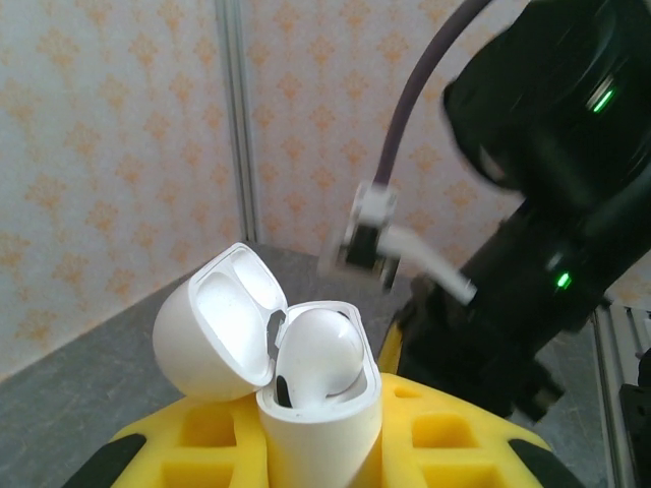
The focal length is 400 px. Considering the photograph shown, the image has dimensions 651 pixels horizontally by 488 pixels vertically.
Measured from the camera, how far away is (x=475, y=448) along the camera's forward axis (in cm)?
5.9

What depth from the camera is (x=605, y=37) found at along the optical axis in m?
0.126

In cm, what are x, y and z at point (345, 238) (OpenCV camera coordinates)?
(1.2, -0.3, 19.5)

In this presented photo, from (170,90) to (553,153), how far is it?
0.730 m

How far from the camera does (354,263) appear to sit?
0.195 metres

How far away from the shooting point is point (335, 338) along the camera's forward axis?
64 millimetres

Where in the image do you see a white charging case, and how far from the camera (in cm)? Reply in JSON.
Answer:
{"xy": [320, 432], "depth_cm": 5.7}

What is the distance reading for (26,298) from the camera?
0.572m

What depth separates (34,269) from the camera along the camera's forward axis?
576 millimetres

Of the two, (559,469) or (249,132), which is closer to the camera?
(559,469)

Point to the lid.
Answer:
(219,325)

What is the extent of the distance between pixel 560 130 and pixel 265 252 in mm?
778

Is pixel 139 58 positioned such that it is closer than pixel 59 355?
No

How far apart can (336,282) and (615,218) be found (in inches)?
23.69

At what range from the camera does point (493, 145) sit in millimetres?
146

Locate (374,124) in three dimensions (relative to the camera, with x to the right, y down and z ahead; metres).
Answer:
(0.102, -0.227, 0.752)

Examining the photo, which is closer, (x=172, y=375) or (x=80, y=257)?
(x=172, y=375)

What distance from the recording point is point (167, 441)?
60 millimetres

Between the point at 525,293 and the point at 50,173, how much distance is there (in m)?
0.634
